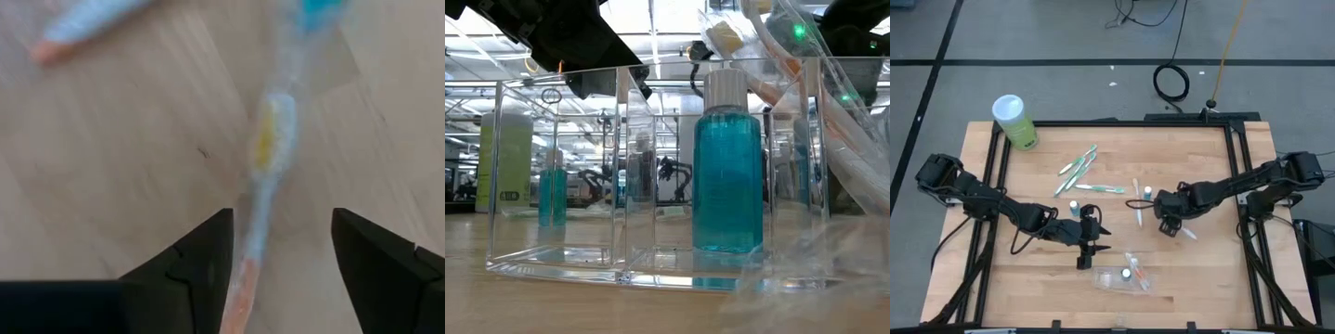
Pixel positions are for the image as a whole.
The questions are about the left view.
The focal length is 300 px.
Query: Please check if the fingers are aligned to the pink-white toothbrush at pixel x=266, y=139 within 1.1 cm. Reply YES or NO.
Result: NO
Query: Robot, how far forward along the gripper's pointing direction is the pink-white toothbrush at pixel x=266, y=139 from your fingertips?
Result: 19 mm or so.
